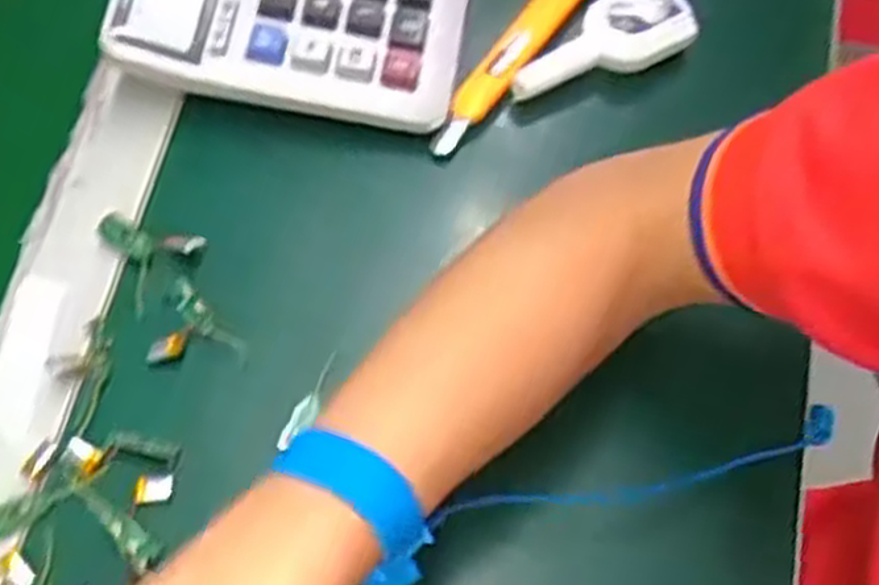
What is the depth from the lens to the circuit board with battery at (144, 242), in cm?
45.1
